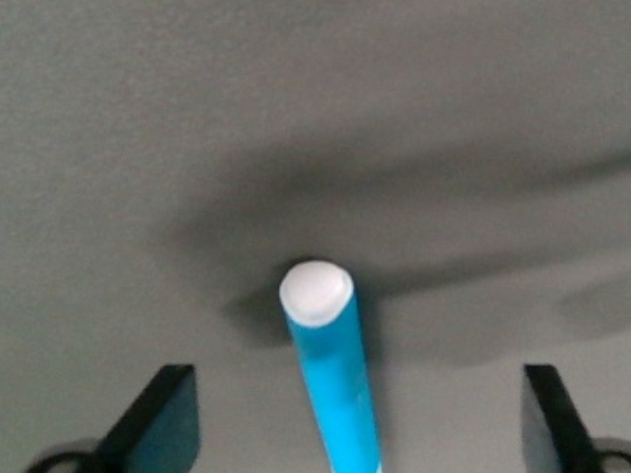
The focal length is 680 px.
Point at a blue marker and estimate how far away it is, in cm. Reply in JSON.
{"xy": [317, 289], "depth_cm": 13.8}
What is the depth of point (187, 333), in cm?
15.9
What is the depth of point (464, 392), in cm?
18.2
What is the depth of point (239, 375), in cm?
17.3
